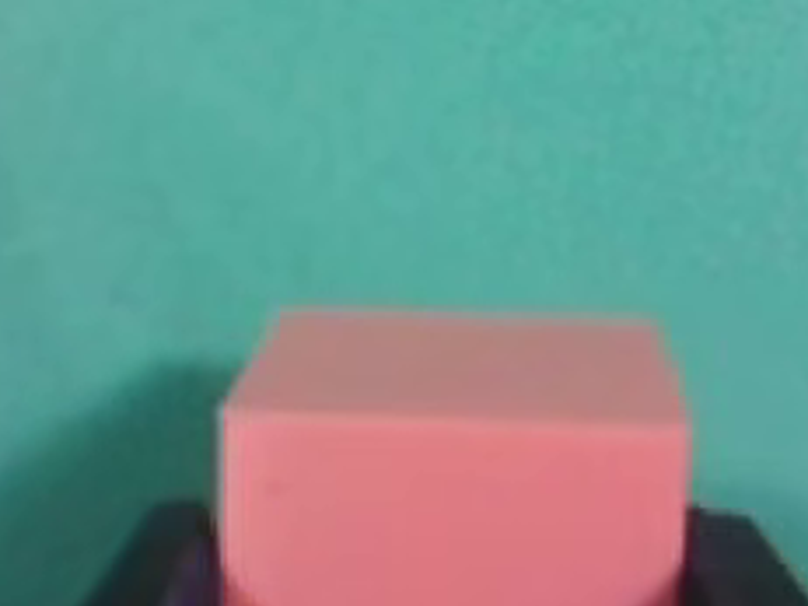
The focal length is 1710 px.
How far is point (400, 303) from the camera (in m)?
0.172
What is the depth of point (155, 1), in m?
0.169
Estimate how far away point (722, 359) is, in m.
0.176
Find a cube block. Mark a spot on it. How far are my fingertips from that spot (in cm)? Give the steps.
Where the fingertips would meet: pixel (438, 525), depth ~ 12.1 cm
Cube block: pixel (452, 488), depth ~ 11.6 cm
Ahead = object depth - fingertip depth = 11.6 - 12.1 = -0.5 cm
Right of the fingertips ~ 0.1 cm
Down from the fingertips ~ -0.3 cm
Straight-line distance = sqrt(ahead**2 + right**2 + down**2) = sqrt((-0.5)**2 + 0.1**2 + (-0.3)**2) = 0.6 cm
